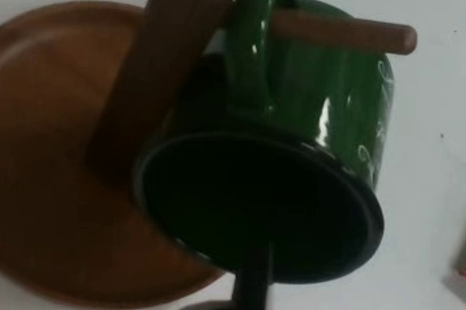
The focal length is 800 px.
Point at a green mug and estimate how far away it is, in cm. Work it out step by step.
Location: (301, 112)
Edges: (189, 84), (373, 193)
Apparent size = sqrt((373 - 189)**2 + (193 - 84)**2) = 214 px
Actual size ~ 7.3 cm
Distance = focal length * actual size / apparent size = 800 * 7.3 / 214 = 27.3 cm
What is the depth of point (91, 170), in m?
0.355
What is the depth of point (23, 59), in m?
0.365
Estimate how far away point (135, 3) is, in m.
0.416
